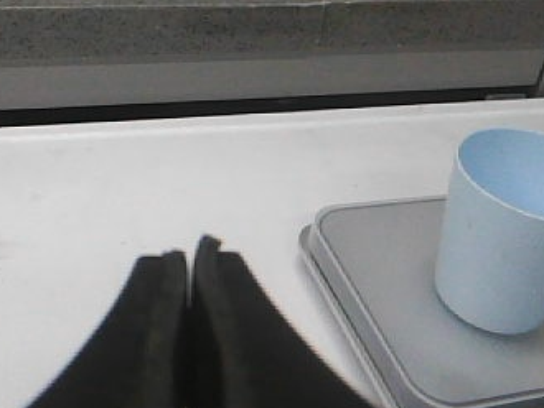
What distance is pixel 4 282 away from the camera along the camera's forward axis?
0.452 m

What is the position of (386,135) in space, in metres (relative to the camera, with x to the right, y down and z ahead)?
(0.088, -0.053, 0.634)

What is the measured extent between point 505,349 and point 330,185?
0.608 ft

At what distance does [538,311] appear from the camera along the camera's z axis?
1.365ft

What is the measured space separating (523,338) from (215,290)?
1.153 ft

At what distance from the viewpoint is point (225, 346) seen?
0.092 m

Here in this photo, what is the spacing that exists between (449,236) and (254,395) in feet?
1.135

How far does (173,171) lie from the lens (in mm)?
556

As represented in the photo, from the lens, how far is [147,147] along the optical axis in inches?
22.67

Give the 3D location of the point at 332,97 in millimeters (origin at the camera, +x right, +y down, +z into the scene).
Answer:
(49, -86, 657)

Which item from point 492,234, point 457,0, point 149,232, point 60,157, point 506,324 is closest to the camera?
point 492,234

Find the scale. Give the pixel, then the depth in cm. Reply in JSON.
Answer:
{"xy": [477, 328], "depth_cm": 43.1}

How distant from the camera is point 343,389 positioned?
8.4 centimetres

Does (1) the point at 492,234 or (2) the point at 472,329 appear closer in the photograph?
(1) the point at 492,234

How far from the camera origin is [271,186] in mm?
561

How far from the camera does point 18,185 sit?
0.521 meters

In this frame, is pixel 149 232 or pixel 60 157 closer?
pixel 149 232

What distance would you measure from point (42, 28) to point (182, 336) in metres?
0.460
